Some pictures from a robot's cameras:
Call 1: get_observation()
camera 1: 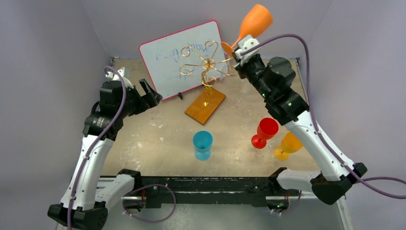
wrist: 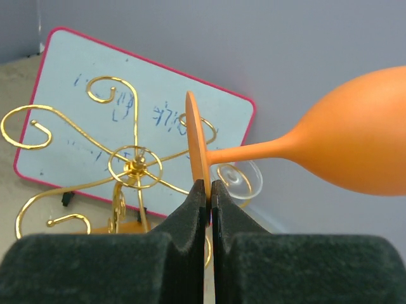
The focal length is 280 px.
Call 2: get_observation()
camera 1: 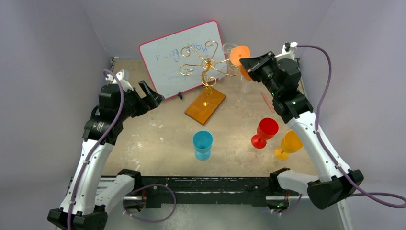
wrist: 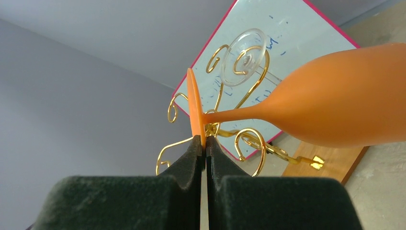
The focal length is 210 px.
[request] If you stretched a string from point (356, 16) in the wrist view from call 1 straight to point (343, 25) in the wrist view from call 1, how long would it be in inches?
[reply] 0.9
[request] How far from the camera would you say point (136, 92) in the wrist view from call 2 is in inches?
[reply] 34.5
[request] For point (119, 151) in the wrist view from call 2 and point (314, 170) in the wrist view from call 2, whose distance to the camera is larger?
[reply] point (119, 151) in the wrist view from call 2
